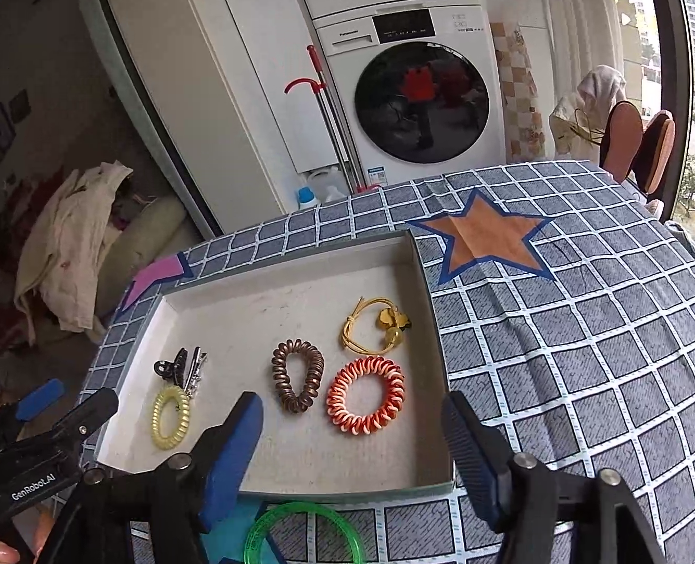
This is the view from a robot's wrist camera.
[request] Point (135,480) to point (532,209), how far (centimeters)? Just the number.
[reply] 39.2
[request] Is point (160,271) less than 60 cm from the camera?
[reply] yep
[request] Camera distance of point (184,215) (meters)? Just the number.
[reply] 1.088
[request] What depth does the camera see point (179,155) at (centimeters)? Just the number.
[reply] 92.5
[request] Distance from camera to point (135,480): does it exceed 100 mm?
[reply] nope
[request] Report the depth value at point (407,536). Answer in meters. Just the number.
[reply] 0.135
